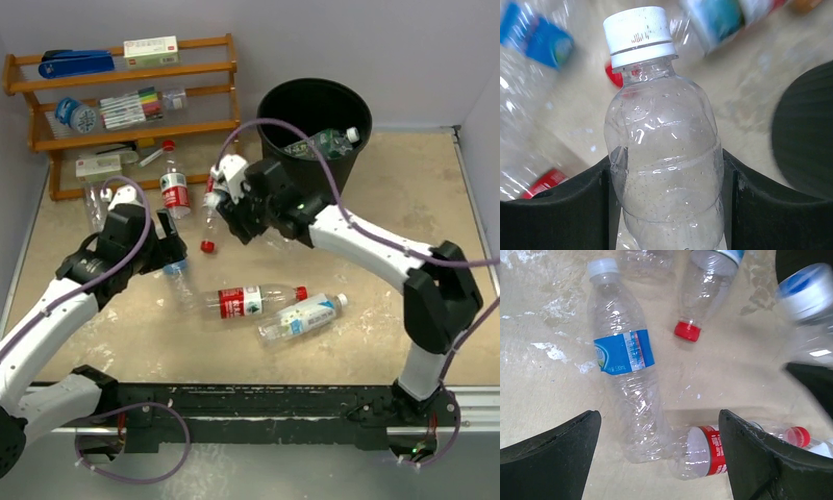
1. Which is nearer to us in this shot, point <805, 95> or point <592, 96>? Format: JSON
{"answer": "point <805, 95>"}
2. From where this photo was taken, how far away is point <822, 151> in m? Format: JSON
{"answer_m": 0.179}
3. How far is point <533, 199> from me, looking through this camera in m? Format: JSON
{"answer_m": 0.068}
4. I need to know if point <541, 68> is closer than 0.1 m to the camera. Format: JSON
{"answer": false}
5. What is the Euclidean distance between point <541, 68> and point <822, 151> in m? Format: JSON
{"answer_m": 0.298}
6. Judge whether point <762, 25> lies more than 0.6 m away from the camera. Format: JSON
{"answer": false}
